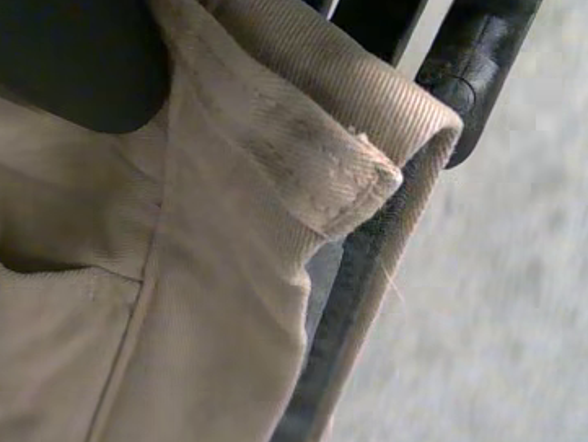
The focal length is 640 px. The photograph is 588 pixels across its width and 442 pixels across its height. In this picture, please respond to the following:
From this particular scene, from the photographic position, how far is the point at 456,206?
0.593m

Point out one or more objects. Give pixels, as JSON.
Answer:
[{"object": "pocket slit", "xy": [30, 255]}]

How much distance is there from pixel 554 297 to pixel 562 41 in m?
0.233

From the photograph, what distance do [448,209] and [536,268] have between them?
8.7 cm

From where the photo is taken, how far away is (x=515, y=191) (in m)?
0.586

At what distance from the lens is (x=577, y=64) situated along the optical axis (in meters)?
0.592

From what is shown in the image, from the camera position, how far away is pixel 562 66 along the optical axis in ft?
1.948

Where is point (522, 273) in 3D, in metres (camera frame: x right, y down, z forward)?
(0.195, 0.043, 0.576)

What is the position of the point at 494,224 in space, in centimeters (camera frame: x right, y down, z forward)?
(17.6, 0.1, 58.5)

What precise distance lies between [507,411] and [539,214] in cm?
16.8

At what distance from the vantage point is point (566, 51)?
59.5 cm

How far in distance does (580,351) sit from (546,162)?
16.1 cm

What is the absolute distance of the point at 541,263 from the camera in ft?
1.887

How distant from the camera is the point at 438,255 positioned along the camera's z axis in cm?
58.9

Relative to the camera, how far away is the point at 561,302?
0.568 meters
